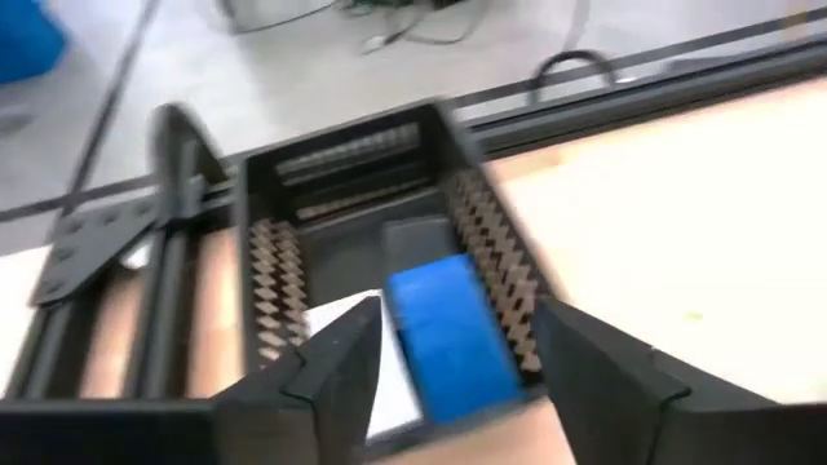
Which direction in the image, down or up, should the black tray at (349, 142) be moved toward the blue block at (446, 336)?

Down.

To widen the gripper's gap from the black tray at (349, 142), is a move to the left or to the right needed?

Right.

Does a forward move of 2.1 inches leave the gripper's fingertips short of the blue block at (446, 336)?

No.

